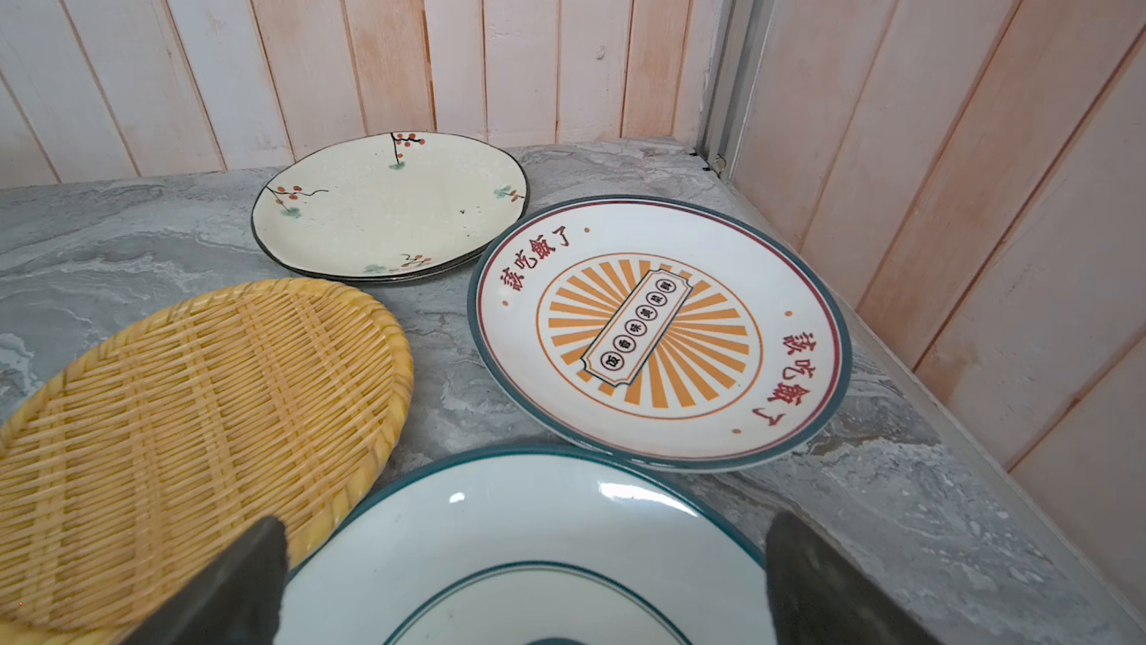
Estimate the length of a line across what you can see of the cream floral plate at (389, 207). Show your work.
Physical span ≈ 19.5 cm
Edges: (252, 222), (527, 193)
Span in the image = √((527 - 252)² + (222 - 193)²) = 277 px
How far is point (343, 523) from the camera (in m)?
0.18
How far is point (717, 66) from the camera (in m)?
0.47
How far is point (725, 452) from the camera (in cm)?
21.0
